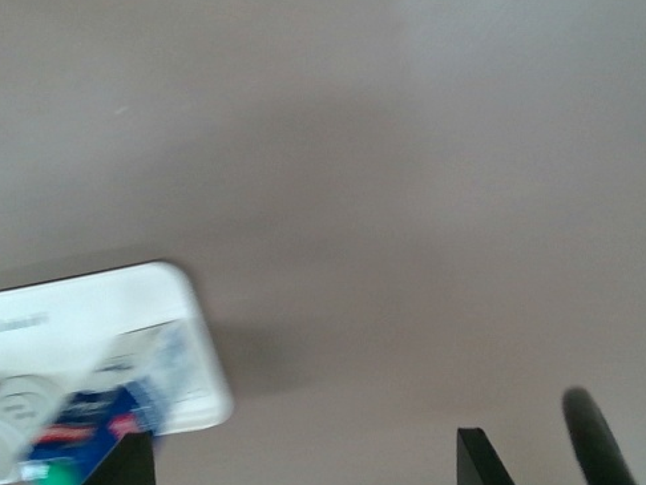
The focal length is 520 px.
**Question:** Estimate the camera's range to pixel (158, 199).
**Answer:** 551 mm

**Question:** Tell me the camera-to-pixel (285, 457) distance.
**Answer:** 649 mm

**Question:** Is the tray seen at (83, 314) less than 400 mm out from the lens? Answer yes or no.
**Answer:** no

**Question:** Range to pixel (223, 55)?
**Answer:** 493 mm

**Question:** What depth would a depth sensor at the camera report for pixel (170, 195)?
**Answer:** 547 mm

